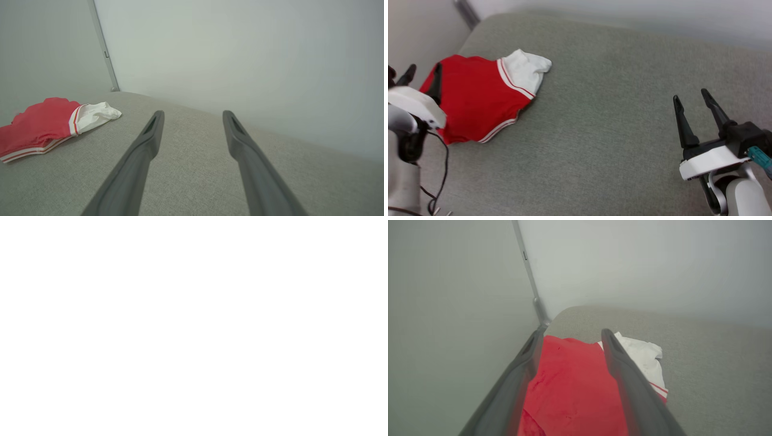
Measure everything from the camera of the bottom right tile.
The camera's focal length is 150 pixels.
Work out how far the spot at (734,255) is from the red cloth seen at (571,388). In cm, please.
about 60.6 cm
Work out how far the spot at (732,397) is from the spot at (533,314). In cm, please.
about 77.1 cm
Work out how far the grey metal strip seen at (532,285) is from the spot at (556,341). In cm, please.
about 50.3 cm
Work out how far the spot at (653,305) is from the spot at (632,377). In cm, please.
about 61.9 cm
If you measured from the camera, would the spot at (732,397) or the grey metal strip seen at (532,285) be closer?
the spot at (732,397)
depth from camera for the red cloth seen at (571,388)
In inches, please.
about 9.2 in
